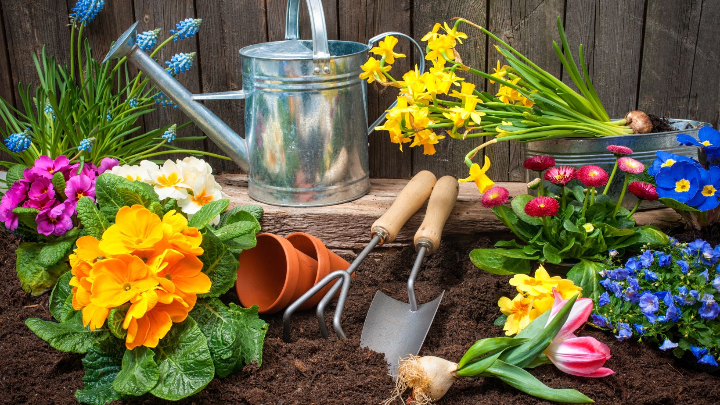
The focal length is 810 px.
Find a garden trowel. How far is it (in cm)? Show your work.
Pixel: (410, 316)
Opposite edges: (390, 370), (451, 175)
Size in pixels = √((451 - 390)² + (370 - 175)²) = 204 px
Physical size ≈ 26.2 cm
Depth = focal length · physical size / size in pixels = 810 · 26.2 / 204 = 104.0 cm
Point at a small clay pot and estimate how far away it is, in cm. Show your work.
Pixel: (274, 274)
Opposite edges: (238, 295), (307, 254)
Size in pixels = √((307 - 238)² + (295 - 254)²) = 80 px
Physical size ≈ 11.1 cm
Depth = focal length · physical size / size in pixels = 810 · 11.1 / 80 = 112.4 cm
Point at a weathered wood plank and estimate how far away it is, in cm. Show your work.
Pixel: (379, 203)
Opposite edges: (231, 203), (678, 217)
Size in pixels = √((678 - 231)² + (217 - 203)²) = 447 px
Physical size ≈ 66.9 cm
Depth = focal length · physical size / size in pixels = 810 · 66.9 / 447 = 121.2 cm
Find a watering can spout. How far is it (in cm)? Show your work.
Pixel: (182, 97)
Opposite edges: (119, 38), (247, 158)
Size in pixels = √((247 - 119)² + (158 - 38)²) = 175 px
Physical size ≈ 25.8 cm
Depth = focal length · physical size / size in pixels = 810 · 25.8 / 175 = 119.4 cm
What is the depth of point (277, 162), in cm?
121.1
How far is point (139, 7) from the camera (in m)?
1.314
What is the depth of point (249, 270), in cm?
113.5
